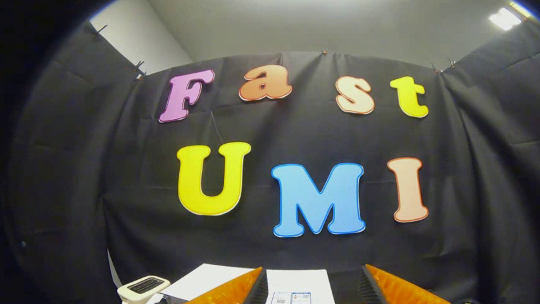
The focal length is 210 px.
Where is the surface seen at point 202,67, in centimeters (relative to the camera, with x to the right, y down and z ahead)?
(-38.7, -53.5, 98.5)

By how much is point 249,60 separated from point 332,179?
0.787 meters

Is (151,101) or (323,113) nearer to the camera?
(323,113)

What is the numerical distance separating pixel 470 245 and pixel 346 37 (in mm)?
2321

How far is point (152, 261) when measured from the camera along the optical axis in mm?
673

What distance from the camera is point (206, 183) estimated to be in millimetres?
770

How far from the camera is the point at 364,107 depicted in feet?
2.668

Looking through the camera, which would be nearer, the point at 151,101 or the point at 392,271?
the point at 392,271

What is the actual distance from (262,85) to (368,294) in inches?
36.28

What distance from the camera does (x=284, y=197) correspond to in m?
0.727

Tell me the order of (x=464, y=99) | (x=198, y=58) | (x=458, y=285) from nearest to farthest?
(x=458, y=285) → (x=464, y=99) → (x=198, y=58)

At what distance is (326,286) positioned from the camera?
38.6 cm

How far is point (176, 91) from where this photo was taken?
0.944 meters

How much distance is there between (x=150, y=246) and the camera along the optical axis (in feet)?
2.292

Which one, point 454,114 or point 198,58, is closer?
point 454,114

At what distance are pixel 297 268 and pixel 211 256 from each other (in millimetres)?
343

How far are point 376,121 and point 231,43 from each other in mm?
2043

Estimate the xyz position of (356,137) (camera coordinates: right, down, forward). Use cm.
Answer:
(34.6, -7.4, 77.3)

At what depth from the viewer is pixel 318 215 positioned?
0.690m

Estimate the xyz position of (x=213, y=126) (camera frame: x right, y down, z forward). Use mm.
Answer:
(-244, -130, 849)

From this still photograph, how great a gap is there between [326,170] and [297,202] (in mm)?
180

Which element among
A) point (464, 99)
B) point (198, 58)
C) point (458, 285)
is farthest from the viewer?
point (198, 58)

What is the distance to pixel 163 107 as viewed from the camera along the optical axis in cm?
91.5
